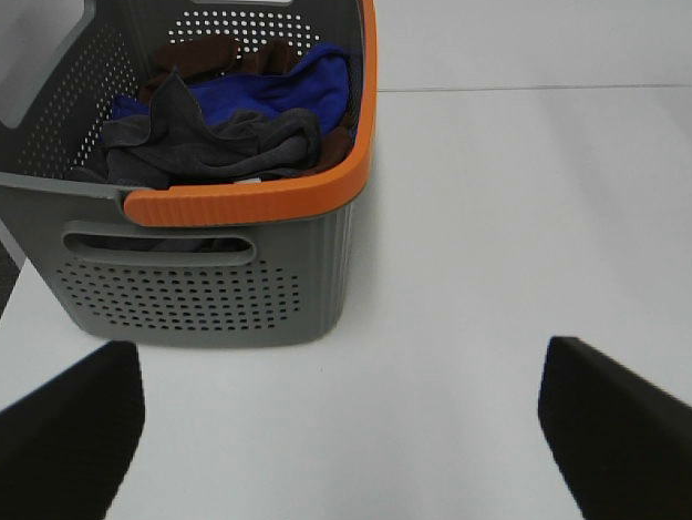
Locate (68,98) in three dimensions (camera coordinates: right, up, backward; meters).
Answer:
(-0.241, 0.140, -0.470)

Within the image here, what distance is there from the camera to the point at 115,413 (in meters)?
0.107

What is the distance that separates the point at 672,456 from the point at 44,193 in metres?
0.322

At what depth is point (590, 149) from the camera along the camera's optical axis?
2.124 ft

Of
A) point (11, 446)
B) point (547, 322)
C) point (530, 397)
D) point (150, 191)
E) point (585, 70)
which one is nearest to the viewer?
point (11, 446)

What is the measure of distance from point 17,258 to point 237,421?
13.30 inches

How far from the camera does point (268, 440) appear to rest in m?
0.416

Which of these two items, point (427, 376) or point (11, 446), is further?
point (427, 376)

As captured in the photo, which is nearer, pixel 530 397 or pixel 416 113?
pixel 530 397

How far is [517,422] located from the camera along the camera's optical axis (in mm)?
430

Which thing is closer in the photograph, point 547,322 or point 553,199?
point 547,322

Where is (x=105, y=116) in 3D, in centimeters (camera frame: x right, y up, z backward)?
(-24.1, 14.3, -54.4)

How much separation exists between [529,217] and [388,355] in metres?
0.226

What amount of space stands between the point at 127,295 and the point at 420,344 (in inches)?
9.36

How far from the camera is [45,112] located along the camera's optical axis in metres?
0.436

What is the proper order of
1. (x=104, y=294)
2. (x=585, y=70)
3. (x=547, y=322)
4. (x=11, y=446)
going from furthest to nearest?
(x=585, y=70) → (x=547, y=322) → (x=104, y=294) → (x=11, y=446)

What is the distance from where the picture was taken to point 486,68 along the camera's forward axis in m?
0.759

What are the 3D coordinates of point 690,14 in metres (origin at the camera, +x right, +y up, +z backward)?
(0.553, 0.394, -0.872)

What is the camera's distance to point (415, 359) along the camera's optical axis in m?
0.462

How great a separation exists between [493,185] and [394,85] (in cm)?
21.8

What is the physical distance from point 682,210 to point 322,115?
39.2 centimetres

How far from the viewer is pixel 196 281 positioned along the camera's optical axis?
0.379 metres

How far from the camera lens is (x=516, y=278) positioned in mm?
519
